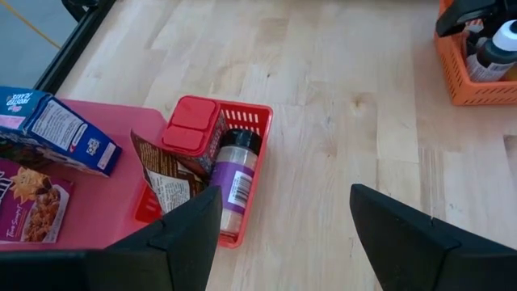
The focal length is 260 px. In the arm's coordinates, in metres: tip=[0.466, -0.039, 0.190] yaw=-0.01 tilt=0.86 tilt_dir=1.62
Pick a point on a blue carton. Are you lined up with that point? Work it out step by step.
Blue carton: at (61, 132)
Spot straight below the gripper: (284, 254)
Offset right in the picture ≈ -0.220 m
Offset up in the picture ≈ 0.105 m
Picture right, in the arm's axes = (cos(yaw), sin(yaw)) = (cos(-0.01), sin(-0.01)) = (1.000, -0.010)
Picture up, in the arm's axes = (-sin(yaw), cos(yaw)) = (0.010, 1.000)
Move = offset right · picture right + offset up · picture up = -0.220 · (1.000, -0.010) + 0.105 · (0.010, 1.000) = (-0.219, 0.107) m
Target = tip + move = (0.466, -0.039) + (-0.219, 0.107) = (0.247, 0.068) m
Length of the move = √((-0.219)² + 0.107²) = 0.244 m
Lined up (within 0.02 m)? 0.244 ≥ 0.02, so no
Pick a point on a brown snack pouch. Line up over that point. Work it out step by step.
Brown snack pouch: at (165, 179)
Spot straight below the gripper: (284, 254)
Offset right in the picture ≈ -0.107 m
Offset up in the picture ≈ 0.055 m
Picture right, in the arm's axes = (cos(yaw), sin(yaw)) = (cos(-0.01), sin(-0.01)) = (1.000, -0.010)
Picture up, in the arm's axes = (-sin(yaw), cos(yaw)) = (0.010, 1.000)
Move = offset right · picture right + offset up · picture up = -0.107 · (1.000, -0.010) + 0.055 · (0.010, 1.000) = (-0.106, 0.056) m
Target = tip + move = (0.466, -0.039) + (-0.106, 0.056) = (0.360, 0.017) m
Length of the move = √((-0.106)² + 0.056²) = 0.120 m
Lined up before moving (within 0.02 m)? 0.120 ≥ 0.02, so no
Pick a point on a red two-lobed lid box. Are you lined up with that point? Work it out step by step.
Red two-lobed lid box: at (191, 128)
Spot straight below the gripper: (284, 254)
Offset right in the picture ≈ -0.086 m
Offset up in the picture ≈ 0.106 m
Picture right, in the arm's axes = (cos(yaw), sin(yaw)) = (cos(-0.01), sin(-0.01)) = (1.000, -0.010)
Picture up, in the arm's axes = (-sin(yaw), cos(yaw)) = (0.010, 1.000)
Move = offset right · picture right + offset up · picture up = -0.086 · (1.000, -0.010) + 0.106 · (0.010, 1.000) = (-0.085, 0.107) m
Target = tip + move = (0.466, -0.039) + (-0.085, 0.107) = (0.381, 0.068) m
Length of the move = √((-0.085)² + 0.107²) = 0.137 m
Lined up (within 0.02 m)? 0.137 ≥ 0.02, so no
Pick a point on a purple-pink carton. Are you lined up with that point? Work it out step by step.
Purple-pink carton: at (29, 201)
Spot straight below the gripper: (284, 254)
Offset right in the picture ≈ -0.266 m
Offset up in the picture ≈ 0.047 m
Picture right, in the arm's axes = (cos(yaw), sin(yaw)) = (cos(-0.01), sin(-0.01)) = (1.000, -0.010)
Picture up, in the arm's axes = (-sin(yaw), cos(yaw)) = (0.010, 1.000)
Move = offset right · picture right + offset up · picture up = -0.266 · (1.000, -0.010) + 0.047 · (0.010, 1.000) = (-0.266, 0.050) m
Target = tip + move = (0.466, -0.039) + (-0.266, 0.050) = (0.200, 0.011) m
Length of the move = √((-0.266)² + 0.050²) = 0.271 m
Lined up (within 0.02 m)? 0.271 ≥ 0.02, so no
